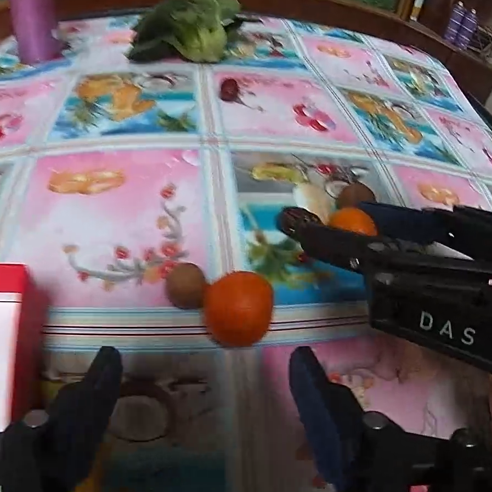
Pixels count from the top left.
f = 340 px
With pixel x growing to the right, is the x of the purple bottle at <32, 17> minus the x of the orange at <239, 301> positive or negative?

Negative.

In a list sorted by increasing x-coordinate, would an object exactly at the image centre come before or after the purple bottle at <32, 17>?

After.

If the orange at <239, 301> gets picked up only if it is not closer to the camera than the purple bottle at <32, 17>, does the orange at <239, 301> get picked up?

No.

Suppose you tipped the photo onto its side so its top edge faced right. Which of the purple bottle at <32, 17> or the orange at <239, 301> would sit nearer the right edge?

The purple bottle.

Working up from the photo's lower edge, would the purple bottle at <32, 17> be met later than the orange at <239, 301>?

Yes.

